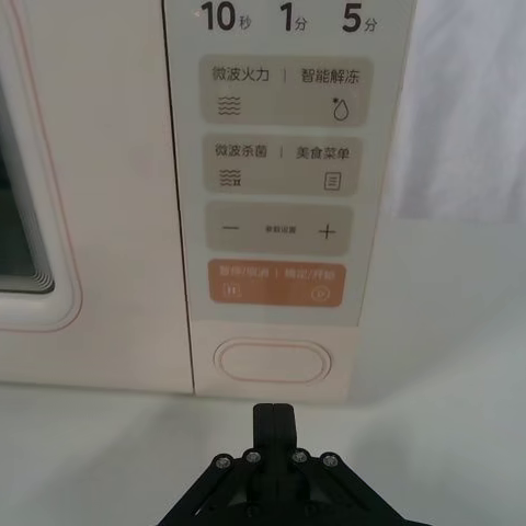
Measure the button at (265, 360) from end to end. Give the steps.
True size ≈ 5.8 cm
Opposite edges: (214, 359), (331, 363)
Size in the image = √((331 − 214)² + (363 − 359)²) = 117 px
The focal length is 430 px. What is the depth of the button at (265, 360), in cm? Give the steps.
Distance from the camera = focal length × true size / size in the image = 430 × 5.8 / 117 = 21.3 cm
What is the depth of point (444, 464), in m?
0.215
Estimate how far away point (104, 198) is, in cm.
17.6
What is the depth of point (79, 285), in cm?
20.0
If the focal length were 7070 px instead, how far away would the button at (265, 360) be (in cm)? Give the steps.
Distance from the camera = focal length × true size / size in the image = 7070 × 5.8 / 117 = 350.5 cm
